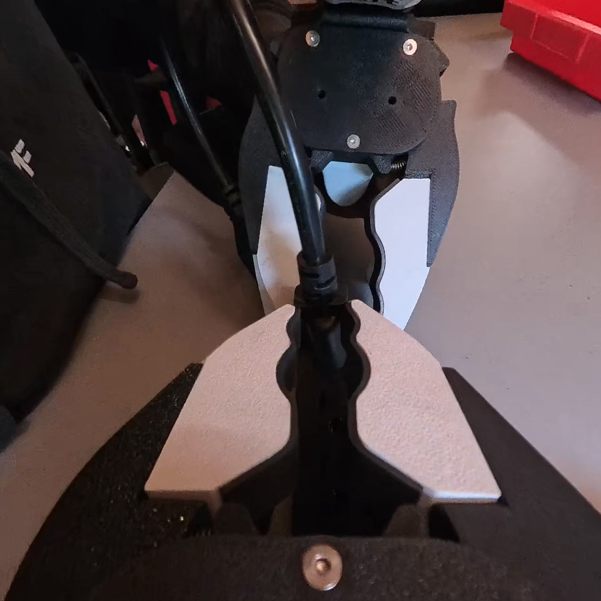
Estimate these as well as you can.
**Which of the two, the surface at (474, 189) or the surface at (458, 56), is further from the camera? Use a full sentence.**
Depth comparison of the surface at (474, 189) and the surface at (458, 56): the farther is the surface at (458, 56).

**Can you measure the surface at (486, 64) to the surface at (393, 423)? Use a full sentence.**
Measured point to point, the surface at (486, 64) and the surface at (393, 423) are 0.517 metres apart.

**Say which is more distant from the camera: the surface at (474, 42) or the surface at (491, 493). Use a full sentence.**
Ranking the surface at (474, 42) and the surface at (491, 493) by depth, the farther comes out as the surface at (474, 42).

